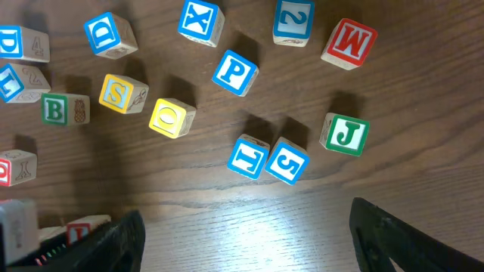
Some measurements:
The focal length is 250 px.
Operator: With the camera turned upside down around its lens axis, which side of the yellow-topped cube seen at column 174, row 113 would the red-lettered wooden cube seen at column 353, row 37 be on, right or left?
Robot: Left.
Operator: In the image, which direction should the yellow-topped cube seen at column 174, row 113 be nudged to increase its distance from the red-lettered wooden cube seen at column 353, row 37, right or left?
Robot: Left.
